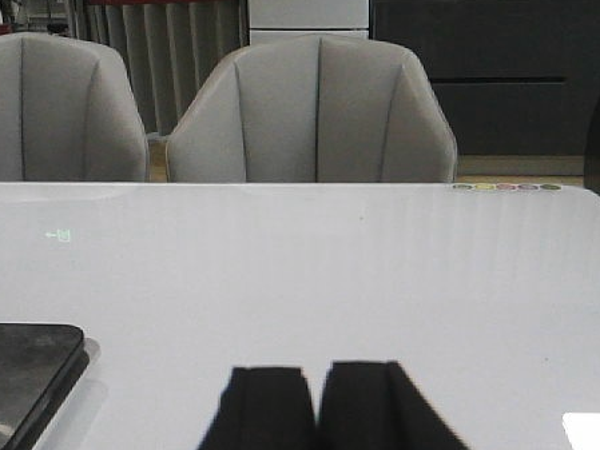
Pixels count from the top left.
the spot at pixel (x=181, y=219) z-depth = 0.77 m
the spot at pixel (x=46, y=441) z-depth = 0.38 m
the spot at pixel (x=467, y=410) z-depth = 0.43 m
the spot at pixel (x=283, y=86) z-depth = 1.18 m
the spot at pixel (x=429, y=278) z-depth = 0.62 m
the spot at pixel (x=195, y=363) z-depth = 0.49 m
